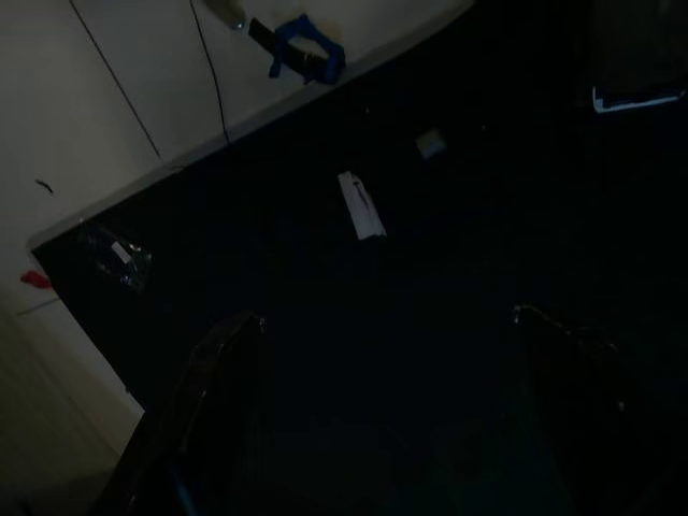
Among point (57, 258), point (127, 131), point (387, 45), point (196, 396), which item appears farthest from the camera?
point (57, 258)

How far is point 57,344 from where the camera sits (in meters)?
0.840

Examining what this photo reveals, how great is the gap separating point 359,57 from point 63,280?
0.642 m

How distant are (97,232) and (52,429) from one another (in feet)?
1.684

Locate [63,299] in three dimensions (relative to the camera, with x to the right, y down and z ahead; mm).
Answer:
(-521, 79, 791)

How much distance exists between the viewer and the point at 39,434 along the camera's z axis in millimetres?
948

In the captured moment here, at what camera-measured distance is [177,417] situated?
2.74 inches

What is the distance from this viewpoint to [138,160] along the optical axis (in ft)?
2.113

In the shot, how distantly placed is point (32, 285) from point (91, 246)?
0.598ft

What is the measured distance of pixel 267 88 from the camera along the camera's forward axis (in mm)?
558

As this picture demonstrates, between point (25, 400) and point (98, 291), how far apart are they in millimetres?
384

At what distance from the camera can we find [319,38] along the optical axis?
527 mm

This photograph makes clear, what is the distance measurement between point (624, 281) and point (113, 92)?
73.5 cm

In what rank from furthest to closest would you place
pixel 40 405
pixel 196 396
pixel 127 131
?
pixel 40 405, pixel 127 131, pixel 196 396

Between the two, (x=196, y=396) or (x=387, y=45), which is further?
(x=387, y=45)

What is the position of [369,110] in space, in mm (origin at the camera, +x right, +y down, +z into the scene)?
(24, -183, 550)

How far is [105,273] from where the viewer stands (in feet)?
2.435

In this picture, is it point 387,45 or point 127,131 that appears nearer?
point 387,45

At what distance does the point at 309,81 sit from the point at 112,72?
28.8cm

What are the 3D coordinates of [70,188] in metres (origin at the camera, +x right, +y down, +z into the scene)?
(-0.447, -0.108, 0.694)

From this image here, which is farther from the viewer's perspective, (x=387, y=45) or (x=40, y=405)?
(x=40, y=405)

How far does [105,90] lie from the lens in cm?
61.6

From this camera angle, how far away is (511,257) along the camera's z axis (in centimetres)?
57.7
